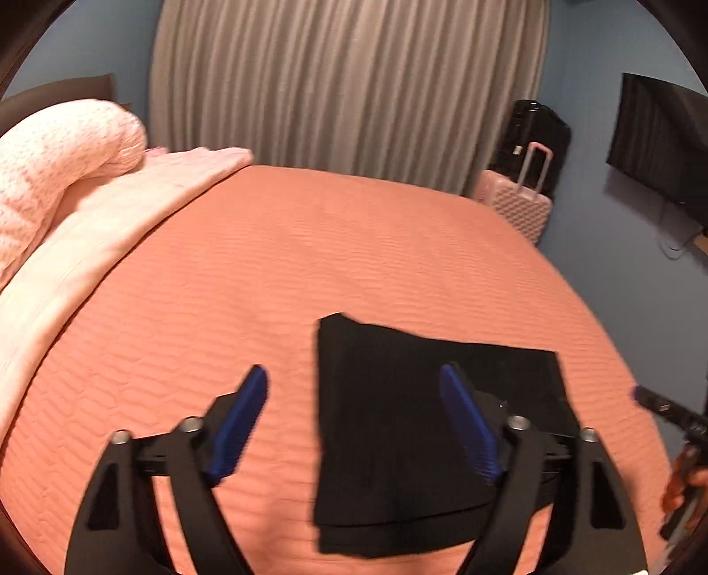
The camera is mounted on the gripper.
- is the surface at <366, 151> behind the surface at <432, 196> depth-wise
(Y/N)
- Y
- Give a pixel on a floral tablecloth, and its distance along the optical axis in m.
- No floral tablecloth in this image
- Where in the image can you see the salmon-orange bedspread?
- <309, 248>
